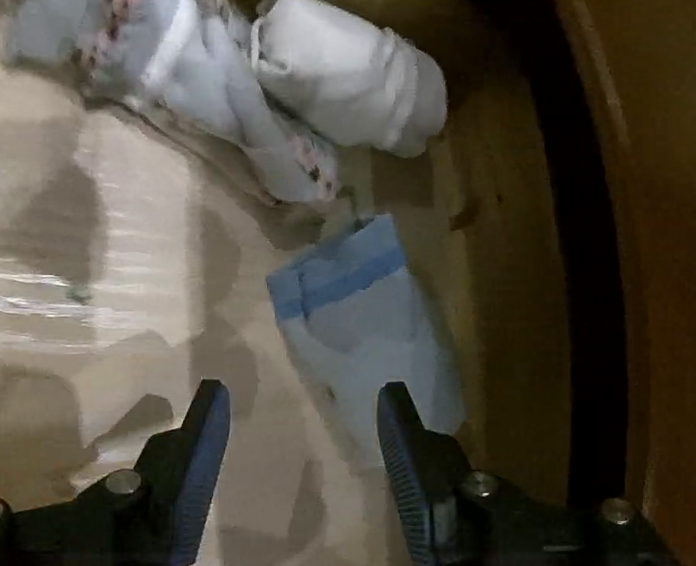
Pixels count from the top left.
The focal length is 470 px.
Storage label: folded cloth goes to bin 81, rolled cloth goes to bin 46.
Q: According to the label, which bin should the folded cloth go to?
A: Bin 81
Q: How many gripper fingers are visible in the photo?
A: There are two gripper fingers.
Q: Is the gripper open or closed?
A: It is open.
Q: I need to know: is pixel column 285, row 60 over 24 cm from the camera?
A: no
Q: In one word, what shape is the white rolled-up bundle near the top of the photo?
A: Cylindrical
